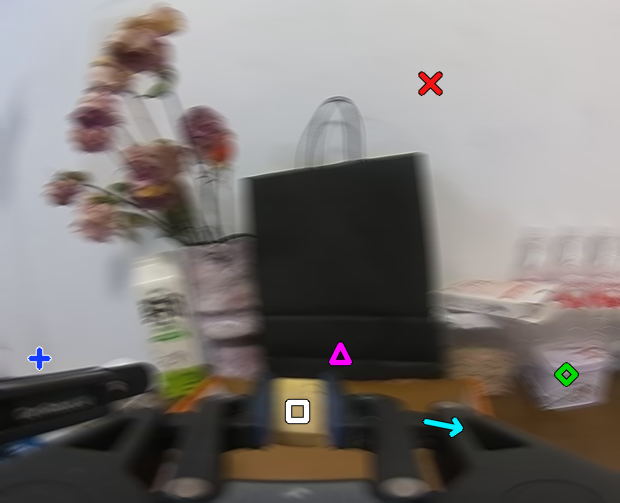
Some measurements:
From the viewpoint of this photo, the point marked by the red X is forty-nine centimetres away.
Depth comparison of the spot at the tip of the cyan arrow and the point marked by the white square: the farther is the point marked by the white square.
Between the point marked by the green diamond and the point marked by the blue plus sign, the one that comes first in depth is the point marked by the green diamond.
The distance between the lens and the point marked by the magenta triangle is forty-nine centimetres.
